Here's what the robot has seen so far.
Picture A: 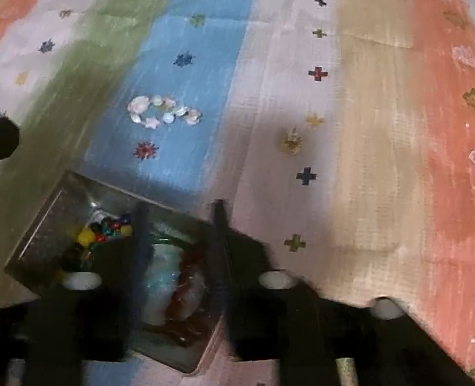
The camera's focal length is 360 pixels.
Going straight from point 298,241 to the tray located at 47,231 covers 185 mm.
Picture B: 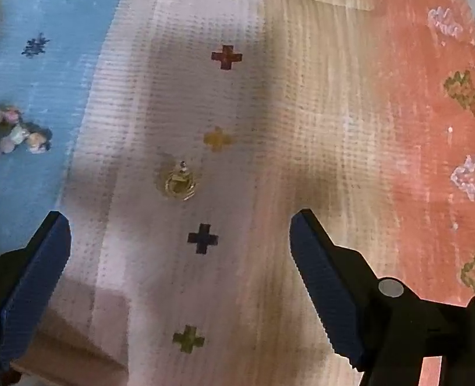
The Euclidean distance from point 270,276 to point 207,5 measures 183 mm.
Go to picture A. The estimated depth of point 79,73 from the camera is 353 mm.
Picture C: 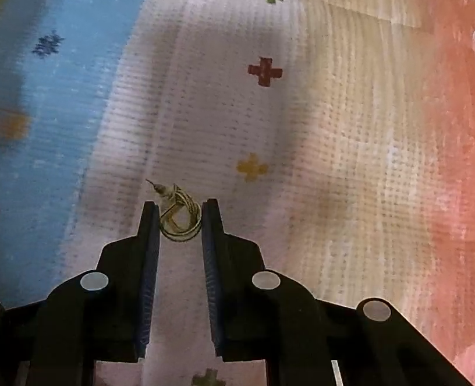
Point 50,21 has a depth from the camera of 195 mm.
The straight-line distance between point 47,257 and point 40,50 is 131 mm.
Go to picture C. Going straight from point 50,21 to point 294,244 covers 206 mm.
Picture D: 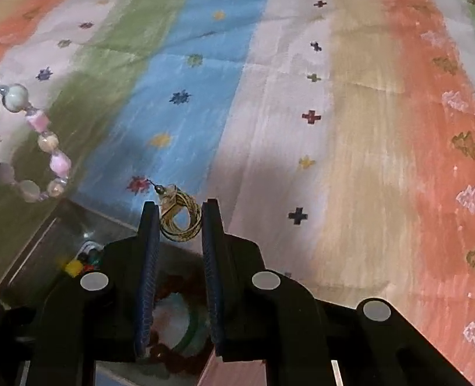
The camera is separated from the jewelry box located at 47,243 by 233 mm.
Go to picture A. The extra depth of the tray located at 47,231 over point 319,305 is 150 mm.
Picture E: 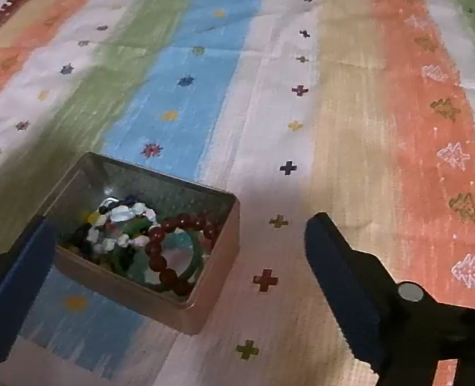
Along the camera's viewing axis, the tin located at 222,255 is 253 mm out.
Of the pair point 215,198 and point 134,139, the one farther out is point 134,139.
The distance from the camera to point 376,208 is 314 mm.
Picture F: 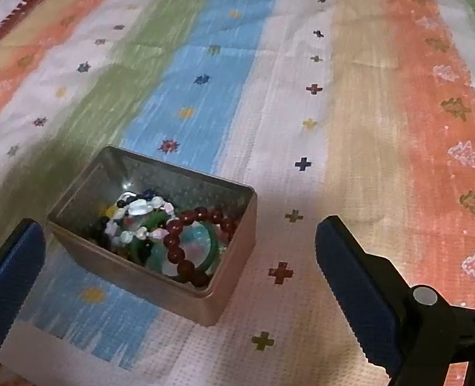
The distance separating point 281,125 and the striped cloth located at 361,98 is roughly 107 mm.
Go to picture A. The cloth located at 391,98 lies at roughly 322 mm from the camera.
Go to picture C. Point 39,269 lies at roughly 165 mm from the camera.
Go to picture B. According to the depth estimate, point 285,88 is 216 mm from the camera.
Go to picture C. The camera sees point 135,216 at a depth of 175 mm.
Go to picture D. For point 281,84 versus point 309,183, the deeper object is point 281,84.
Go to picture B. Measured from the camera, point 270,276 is 189 mm away.
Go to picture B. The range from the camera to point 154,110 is 206 mm.
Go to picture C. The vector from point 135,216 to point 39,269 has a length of 60 mm.
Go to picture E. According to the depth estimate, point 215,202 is 268 mm from the camera.
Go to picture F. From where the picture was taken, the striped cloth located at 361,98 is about 394 mm away.
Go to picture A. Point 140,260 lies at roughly 91 mm from the camera.
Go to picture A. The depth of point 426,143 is 303 mm.
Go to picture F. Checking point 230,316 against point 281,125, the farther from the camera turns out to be point 281,125.
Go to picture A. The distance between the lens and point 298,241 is 273 mm.
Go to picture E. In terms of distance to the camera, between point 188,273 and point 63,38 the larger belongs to point 63,38.
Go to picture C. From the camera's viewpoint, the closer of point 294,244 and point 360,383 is point 360,383.
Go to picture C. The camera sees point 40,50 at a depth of 191 mm.
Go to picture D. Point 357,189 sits 316 mm from the camera.
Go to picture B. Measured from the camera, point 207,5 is 226 mm away.
